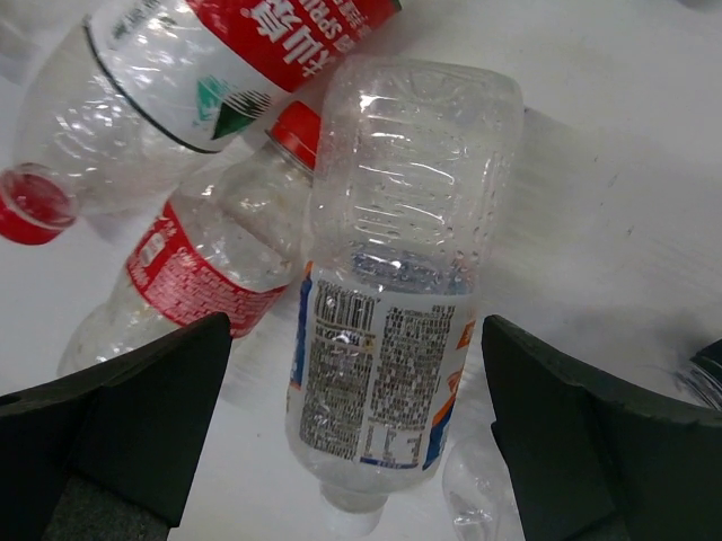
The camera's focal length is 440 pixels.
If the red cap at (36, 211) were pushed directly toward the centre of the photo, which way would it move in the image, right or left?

right

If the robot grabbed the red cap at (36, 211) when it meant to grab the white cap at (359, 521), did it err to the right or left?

left

